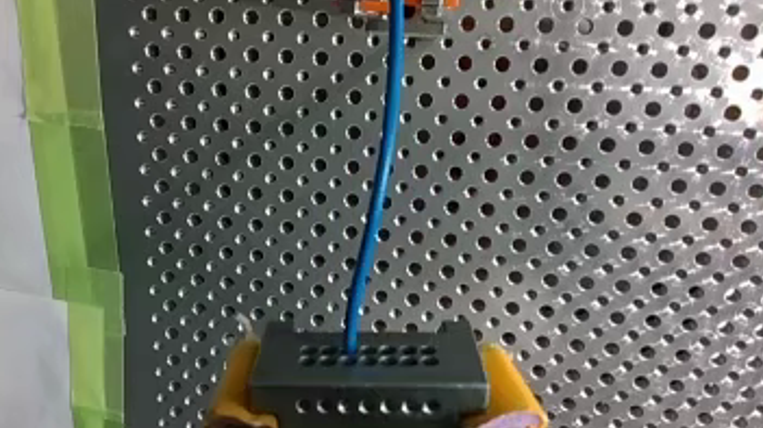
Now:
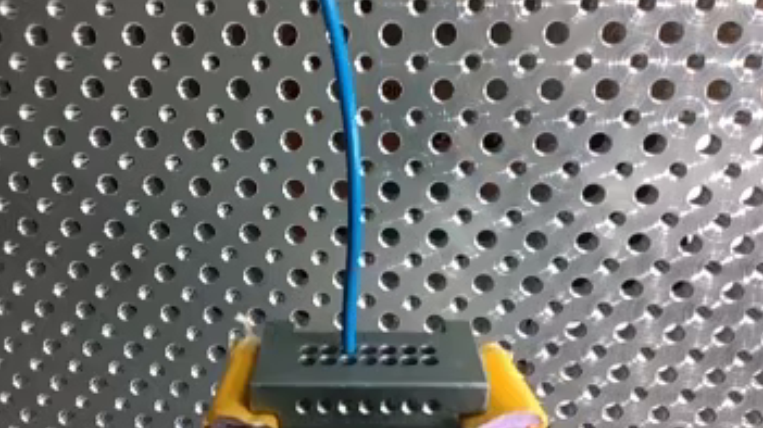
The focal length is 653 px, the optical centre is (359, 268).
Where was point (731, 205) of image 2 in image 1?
[732, 397]
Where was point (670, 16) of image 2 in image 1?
[695, 283]
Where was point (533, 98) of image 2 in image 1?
[604, 322]
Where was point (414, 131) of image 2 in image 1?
[524, 334]
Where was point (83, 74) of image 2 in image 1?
[313, 283]
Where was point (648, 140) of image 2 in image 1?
[679, 350]
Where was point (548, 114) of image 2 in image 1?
[614, 332]
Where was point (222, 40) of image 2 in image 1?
[406, 271]
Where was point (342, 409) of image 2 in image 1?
moved
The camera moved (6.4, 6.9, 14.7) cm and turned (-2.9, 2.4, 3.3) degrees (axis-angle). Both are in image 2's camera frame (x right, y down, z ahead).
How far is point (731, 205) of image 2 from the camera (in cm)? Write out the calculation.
Same point in image 1: (732, 397)
Lens distortion: small
Without the rotation = (732, 397) rotated by (2.9, -2.4, -3.3) degrees = (699, 340)
Disparity in y = 340 - 205 = 135 px
Pixels from centre = 340 - 268 = 72 px
Depth = (focal length * move down - pixels from centre * move ahead) / disparity = (653 * 6.9 - 72 * 14.7) / 135 = (4505.7 - 1058.4) / 135 = 3447.3 / 135 = 25.5 cm
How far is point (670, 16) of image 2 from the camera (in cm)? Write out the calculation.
Same point in image 1: (695, 283)
Lens distortion: small
Without the rotation = (695, 283) rotated by (2.9, -2.4, -3.3) degrees = (661, 232)
Disparity in y = 232 - 16 = 216 px
Pixels from centre = 232 - 268 = -36 px
Depth = (focal length * move down - pixels from centre * move ahead) / disparity = (653 * 6.9 - (-36) * 14.7) / 216 = (4505.7 - (-529.2)) / 216 = 5034.9 / 216 = 23.3 cm
